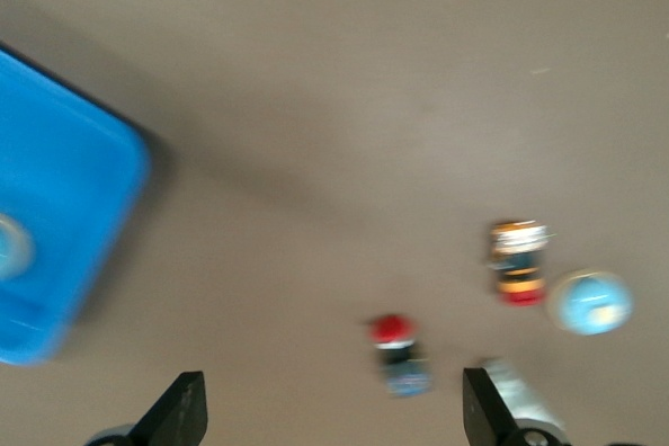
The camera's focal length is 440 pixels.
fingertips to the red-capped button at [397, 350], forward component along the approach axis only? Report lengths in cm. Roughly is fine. 26 cm
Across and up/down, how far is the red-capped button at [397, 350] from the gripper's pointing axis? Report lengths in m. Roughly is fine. right 0.05 m / down 0.11 m
